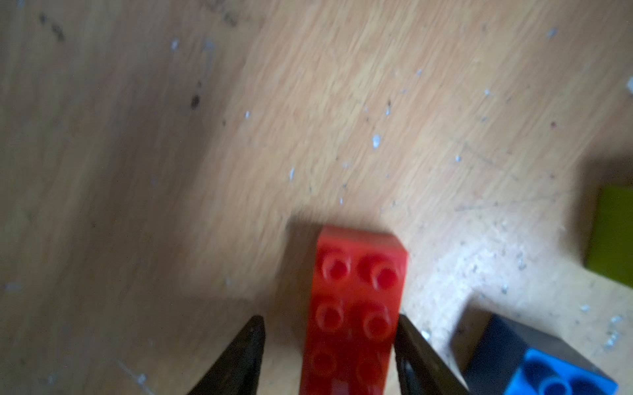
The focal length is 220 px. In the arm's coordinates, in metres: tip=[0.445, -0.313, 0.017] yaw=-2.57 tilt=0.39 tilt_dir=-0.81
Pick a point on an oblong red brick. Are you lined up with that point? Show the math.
Oblong red brick: pixel (353, 307)
Going straight down, the gripper lands at: (323, 324)
Offset right in the picture ≈ 0.012 m
Offset up in the picture ≈ 0.016 m
Picture right, in the arm's axes = (cos(yaw), sin(yaw)) = (cos(-2.57), sin(-2.57)) = (-0.841, -0.541)
Picture up, in the arm's axes = (-sin(yaw), cos(yaw)) = (0.541, -0.841)
Move = offset right × picture right + offset up × picture up = 0.012 × (-0.841, -0.541) + 0.016 × (0.541, -0.841) = (-0.001, -0.020) m
Target = tip + move = (0.445, -0.313) + (-0.001, -0.020) = (0.444, -0.333) m
Distance to move = √((-0.001)² + (-0.020)²) = 0.02002 m
Lined up (within 0.02 m)? 0.02002 ≥ 0.02, so no
